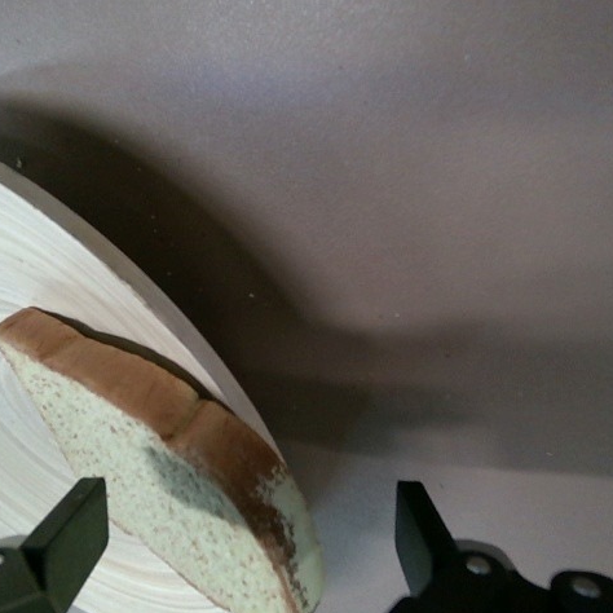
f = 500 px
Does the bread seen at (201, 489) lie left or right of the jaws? left
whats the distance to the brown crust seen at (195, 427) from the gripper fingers 37 mm
